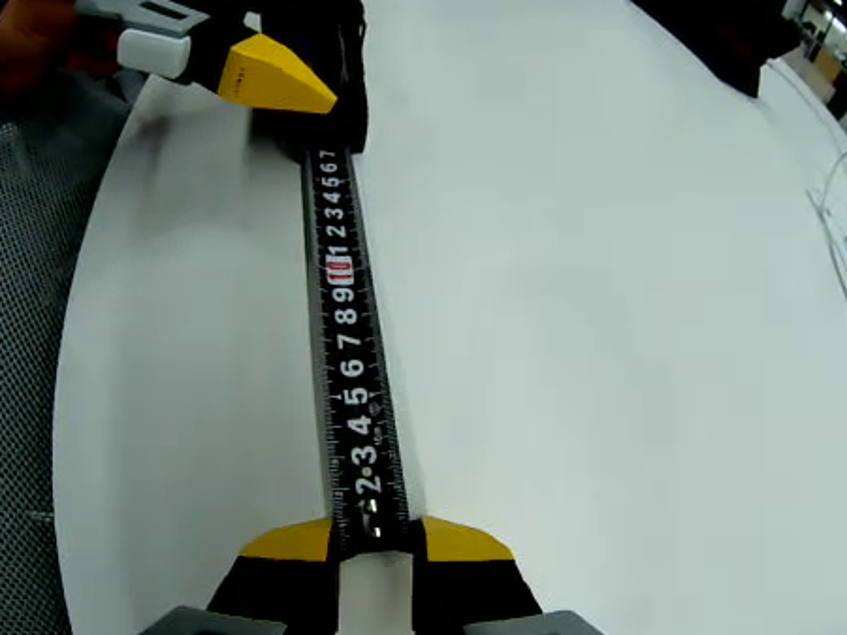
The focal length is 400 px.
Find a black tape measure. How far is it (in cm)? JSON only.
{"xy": [369, 515], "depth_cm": 10.5}
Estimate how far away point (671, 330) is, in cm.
14.0
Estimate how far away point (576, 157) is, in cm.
17.7
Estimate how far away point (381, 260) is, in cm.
16.1
